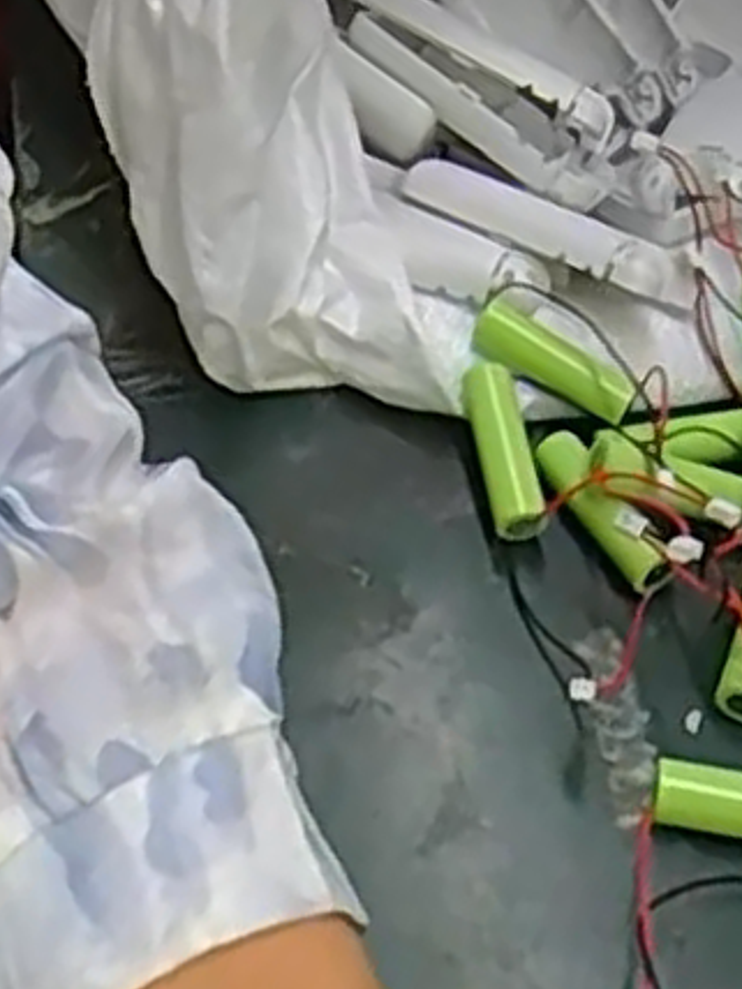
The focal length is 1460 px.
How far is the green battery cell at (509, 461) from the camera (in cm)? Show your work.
Endpoints: (478, 359), (524, 542)
Real size ≈ 5.1 cm
Size in pixels = √((524 - 478)² + (542 - 359)²) = 189 px
Distance = focal length × real size / size in pixels = 1460 × 5.1 / 189 = 39.4 cm
